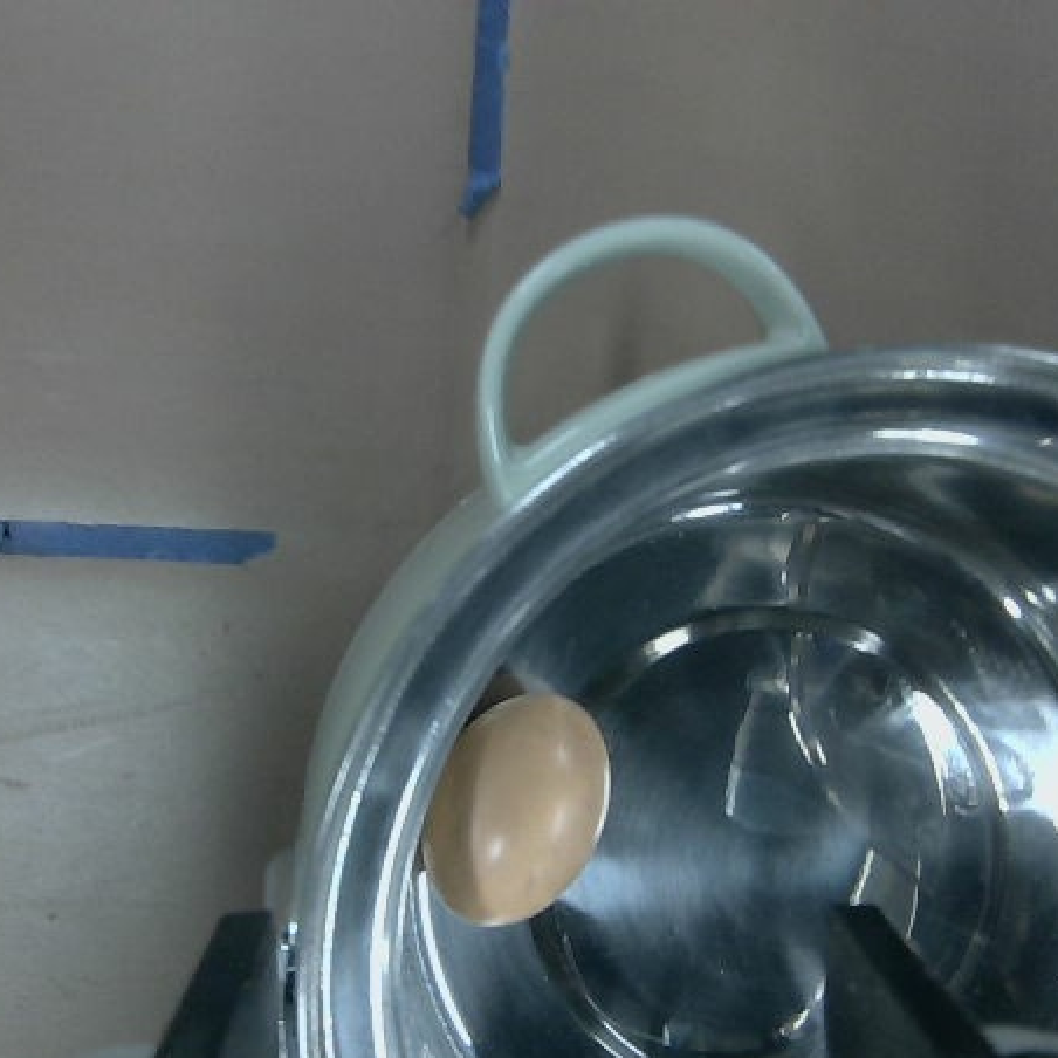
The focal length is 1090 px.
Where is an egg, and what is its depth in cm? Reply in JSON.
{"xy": [518, 806], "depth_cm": 25.8}
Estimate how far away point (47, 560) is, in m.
0.324
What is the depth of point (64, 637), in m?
0.324
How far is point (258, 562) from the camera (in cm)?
32.8
